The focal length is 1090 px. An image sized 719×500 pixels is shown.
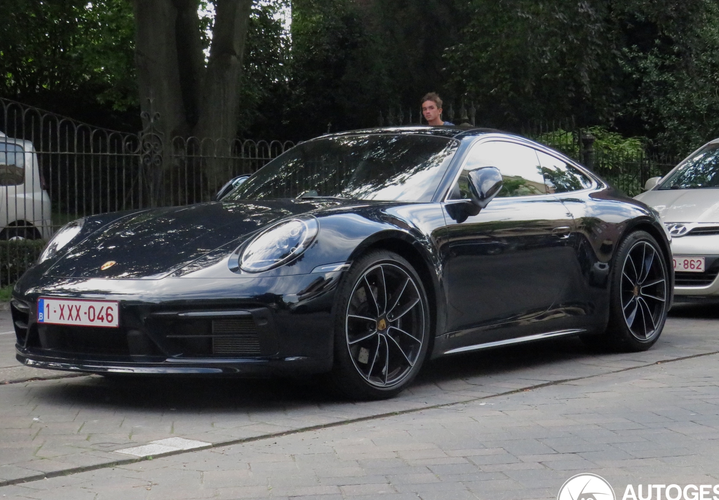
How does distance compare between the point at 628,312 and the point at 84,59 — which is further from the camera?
the point at 84,59

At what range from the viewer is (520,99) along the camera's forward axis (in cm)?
2614

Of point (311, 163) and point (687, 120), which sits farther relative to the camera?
point (687, 120)

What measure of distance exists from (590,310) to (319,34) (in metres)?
24.1

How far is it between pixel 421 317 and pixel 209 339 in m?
1.16

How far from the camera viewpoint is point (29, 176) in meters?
11.3

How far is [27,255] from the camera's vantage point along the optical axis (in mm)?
10825

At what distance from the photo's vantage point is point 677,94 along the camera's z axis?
811 inches

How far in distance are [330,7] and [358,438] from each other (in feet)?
65.5

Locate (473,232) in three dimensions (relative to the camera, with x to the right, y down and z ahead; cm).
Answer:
(61, -10, 586)

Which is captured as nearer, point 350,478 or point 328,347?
point 350,478

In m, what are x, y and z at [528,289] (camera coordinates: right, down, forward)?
(0.96, 0.23, 6.22)

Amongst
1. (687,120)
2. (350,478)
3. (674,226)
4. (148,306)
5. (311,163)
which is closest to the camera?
(350,478)

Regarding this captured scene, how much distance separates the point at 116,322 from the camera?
4908 mm

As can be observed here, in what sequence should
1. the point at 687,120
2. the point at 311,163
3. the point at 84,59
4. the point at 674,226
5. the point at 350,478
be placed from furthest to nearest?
the point at 84,59 > the point at 687,120 > the point at 674,226 > the point at 311,163 > the point at 350,478

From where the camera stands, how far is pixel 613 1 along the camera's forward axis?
67.9 feet

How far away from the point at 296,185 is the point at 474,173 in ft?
3.49

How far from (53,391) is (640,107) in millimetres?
19876

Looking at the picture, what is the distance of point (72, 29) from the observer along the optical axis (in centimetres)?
2796

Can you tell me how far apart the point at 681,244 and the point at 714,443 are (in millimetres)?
4999

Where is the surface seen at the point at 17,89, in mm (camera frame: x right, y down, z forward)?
(-9041, -4235, 28596)

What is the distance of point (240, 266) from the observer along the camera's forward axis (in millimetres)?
4975

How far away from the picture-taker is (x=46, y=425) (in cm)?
486
